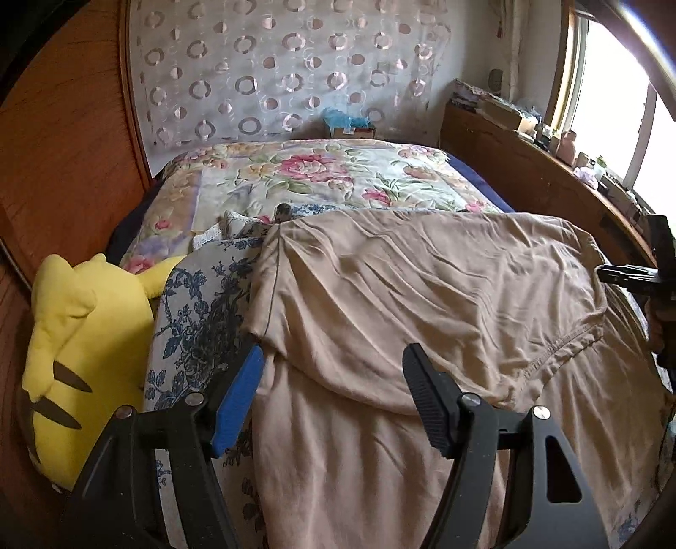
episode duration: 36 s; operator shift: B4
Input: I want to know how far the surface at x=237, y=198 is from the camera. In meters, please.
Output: 0.765
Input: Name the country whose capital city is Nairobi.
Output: Nairobi is the capital of Kenya.
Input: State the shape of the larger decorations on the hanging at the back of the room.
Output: They are round rings with open centres.
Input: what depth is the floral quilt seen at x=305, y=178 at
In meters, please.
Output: 0.890
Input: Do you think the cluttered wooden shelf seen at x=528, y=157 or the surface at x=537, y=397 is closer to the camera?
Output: surface at x=537, y=397
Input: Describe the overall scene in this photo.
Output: A bed with floral bedding stands in a room with wood-toned furniture, and a partly folded beige cloth lies spread across the near end. A yellow plush toy sits at the left, and a cluttered wooden ledge runs beneath a bright window at the right. Dark gripper fingers reach in from the bottom of the view.
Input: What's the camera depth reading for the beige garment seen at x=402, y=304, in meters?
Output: 0.179
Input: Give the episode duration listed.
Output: 36 s
